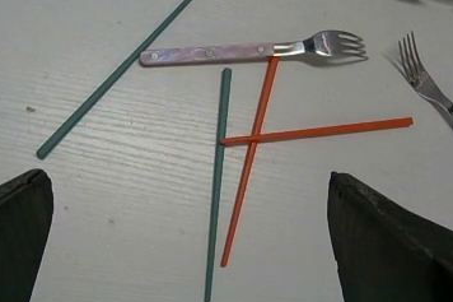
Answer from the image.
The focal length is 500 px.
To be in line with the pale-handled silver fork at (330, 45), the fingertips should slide 4.5 in right.
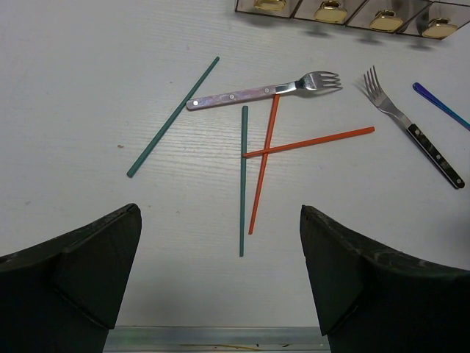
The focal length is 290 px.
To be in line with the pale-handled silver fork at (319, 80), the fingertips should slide 4.7 in right.
